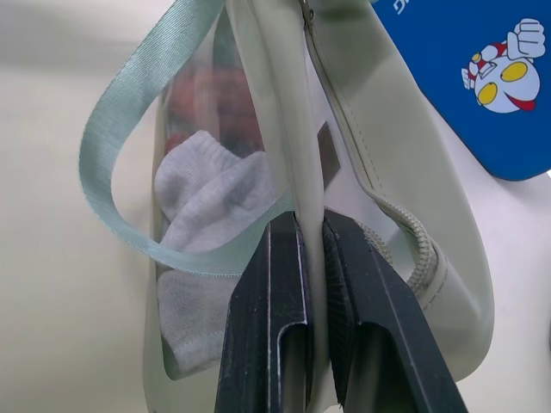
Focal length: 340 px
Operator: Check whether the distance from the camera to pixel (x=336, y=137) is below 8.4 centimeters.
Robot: no
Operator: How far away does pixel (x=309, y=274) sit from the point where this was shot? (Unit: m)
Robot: 0.075
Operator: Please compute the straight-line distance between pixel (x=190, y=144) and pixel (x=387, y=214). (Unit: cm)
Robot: 12.9
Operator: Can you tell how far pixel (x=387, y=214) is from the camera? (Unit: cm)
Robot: 9.9
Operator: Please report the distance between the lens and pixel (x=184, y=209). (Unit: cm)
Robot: 17.3
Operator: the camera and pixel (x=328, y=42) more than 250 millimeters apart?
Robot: no
